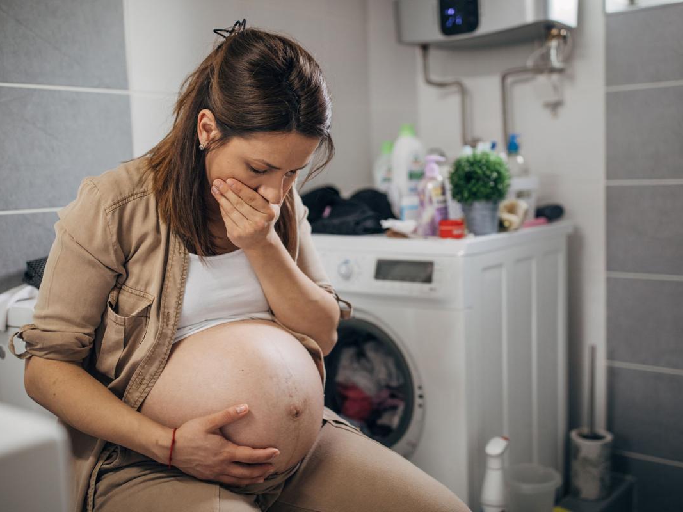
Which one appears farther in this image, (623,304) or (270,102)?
(623,304)

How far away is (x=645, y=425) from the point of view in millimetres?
2204

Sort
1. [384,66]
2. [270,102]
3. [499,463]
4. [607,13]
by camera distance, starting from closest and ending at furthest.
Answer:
1. [270,102]
2. [499,463]
3. [607,13]
4. [384,66]

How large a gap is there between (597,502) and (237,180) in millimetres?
1589

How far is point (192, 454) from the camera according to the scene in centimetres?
104

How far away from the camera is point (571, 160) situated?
227 centimetres

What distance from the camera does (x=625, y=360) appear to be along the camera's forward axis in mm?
2231

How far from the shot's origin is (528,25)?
209 centimetres

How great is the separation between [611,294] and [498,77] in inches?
32.2

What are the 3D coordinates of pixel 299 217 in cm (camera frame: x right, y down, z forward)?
(-8, -7, 136)

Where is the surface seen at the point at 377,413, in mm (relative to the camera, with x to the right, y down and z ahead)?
(100, 434, 1927)

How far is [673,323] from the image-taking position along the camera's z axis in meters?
2.13

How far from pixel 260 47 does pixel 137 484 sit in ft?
2.28

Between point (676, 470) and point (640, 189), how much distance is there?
0.87 metres

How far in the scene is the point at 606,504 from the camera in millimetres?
2084

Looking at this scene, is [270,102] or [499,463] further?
[499,463]

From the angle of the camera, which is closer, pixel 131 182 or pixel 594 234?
pixel 131 182

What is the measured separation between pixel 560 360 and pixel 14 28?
5.77 ft

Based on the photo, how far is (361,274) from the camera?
183 centimetres

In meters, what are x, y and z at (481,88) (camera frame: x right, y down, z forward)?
(0.49, -0.58, 2.44)

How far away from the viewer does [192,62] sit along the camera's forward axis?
1906mm

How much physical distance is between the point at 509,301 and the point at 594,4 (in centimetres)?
99

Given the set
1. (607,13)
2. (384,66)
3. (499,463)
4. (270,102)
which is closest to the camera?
(270,102)
